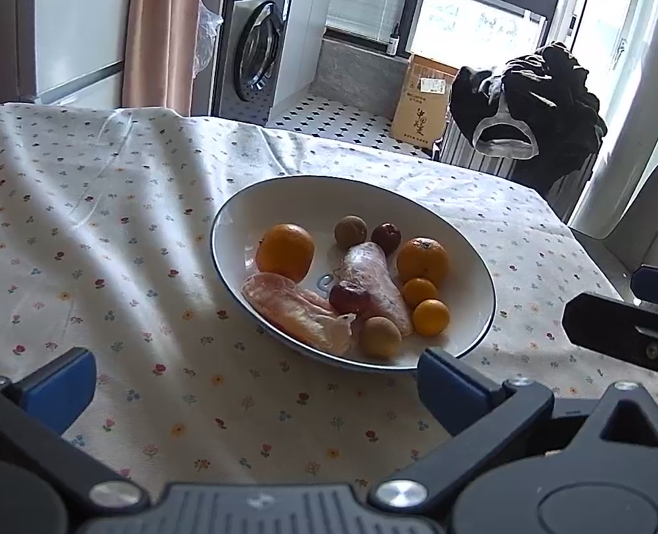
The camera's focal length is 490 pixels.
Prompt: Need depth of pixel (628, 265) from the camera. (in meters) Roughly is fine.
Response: 1.16m

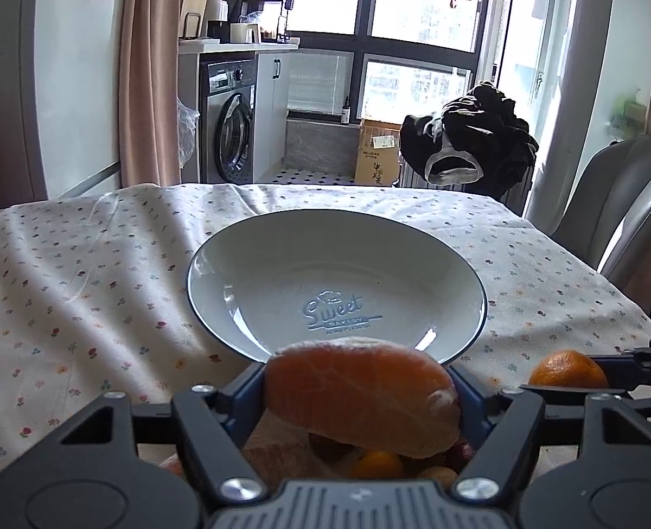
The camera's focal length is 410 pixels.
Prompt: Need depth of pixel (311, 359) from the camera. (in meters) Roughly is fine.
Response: 0.13m

